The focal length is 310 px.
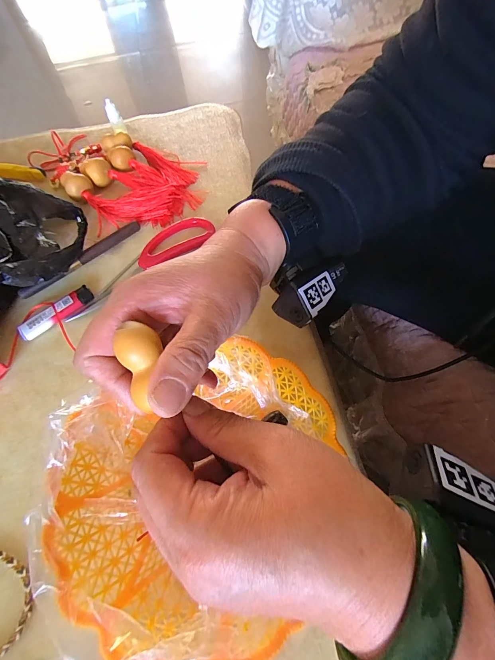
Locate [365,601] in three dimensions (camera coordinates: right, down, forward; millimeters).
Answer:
(40, 92, 106)

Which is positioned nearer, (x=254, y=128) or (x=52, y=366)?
(x=52, y=366)

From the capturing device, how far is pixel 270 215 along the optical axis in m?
0.209

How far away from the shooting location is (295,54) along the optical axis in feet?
2.378

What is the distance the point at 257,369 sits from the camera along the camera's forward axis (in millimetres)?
267

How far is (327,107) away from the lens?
63.9 centimetres

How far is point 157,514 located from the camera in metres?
0.122

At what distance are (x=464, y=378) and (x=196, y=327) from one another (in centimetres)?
39.9

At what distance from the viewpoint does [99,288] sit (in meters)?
0.362

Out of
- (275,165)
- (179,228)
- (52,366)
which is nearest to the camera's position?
(275,165)

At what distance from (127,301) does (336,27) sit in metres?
0.884

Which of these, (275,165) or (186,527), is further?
(275,165)

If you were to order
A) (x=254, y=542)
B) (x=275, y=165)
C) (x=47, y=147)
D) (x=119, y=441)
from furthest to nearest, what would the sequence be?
(x=47, y=147) > (x=119, y=441) > (x=275, y=165) > (x=254, y=542)

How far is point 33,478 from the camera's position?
10.59 inches

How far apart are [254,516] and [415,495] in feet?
0.293

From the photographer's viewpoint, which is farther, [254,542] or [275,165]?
[275,165]

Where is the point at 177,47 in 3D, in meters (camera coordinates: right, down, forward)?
(-0.373, -1.496, 1.653)

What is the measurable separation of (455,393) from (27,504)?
18.94 inches

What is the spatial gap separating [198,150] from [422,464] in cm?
47.8

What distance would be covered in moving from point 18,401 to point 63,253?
0.159m

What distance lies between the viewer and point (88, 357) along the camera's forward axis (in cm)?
16.4

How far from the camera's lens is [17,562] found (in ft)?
0.794

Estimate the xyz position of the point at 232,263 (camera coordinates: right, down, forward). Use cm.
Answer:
(-0.9, -4.0, 18.9)
